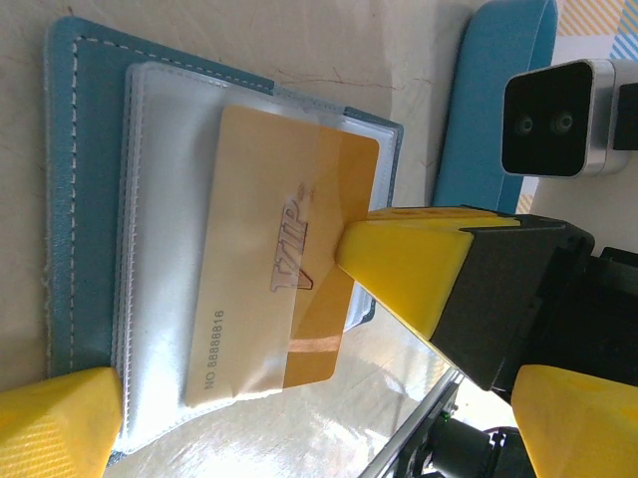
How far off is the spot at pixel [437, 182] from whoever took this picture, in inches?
~10.6in.
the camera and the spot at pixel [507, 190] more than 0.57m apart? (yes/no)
No.
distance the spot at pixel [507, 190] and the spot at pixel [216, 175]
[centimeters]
~29.6cm.
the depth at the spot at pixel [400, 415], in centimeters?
~35.4cm.
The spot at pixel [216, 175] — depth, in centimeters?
~9.5cm.
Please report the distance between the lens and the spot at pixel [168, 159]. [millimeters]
~85mm.
